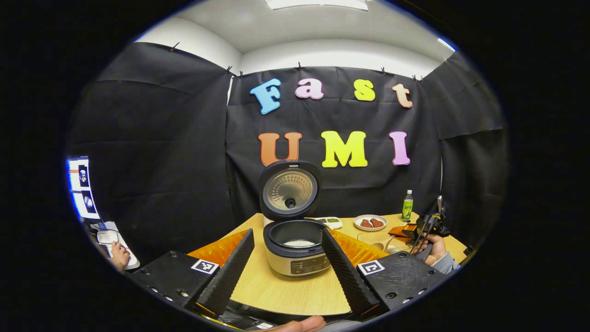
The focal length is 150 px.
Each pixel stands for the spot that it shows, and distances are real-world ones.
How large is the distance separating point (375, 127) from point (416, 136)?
0.39 meters

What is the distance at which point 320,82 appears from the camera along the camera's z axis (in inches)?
39.56

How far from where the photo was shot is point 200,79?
72.2cm

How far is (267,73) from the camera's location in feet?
3.43

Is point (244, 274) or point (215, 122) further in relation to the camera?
point (215, 122)

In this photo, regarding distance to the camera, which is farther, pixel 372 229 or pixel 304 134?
pixel 304 134

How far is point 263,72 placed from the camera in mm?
1047

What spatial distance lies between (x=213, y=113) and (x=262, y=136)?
1.448ft

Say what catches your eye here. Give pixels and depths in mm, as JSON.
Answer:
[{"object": "rice cooker", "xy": [297, 251], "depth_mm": 311}]

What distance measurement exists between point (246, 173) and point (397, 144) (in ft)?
3.90

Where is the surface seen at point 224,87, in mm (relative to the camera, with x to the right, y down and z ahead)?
(-586, -774, 962)

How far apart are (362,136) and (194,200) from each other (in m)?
1.30

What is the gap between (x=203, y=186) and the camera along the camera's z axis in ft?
2.78

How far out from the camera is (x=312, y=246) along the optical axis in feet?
1.04

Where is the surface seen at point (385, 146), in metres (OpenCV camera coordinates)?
(0.707, -0.191, 0.966)

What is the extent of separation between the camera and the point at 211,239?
0.83 meters

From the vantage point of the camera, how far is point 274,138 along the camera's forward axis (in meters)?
1.07

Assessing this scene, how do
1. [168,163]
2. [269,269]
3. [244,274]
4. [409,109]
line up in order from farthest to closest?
1. [409,109]
2. [168,163]
3. [269,269]
4. [244,274]
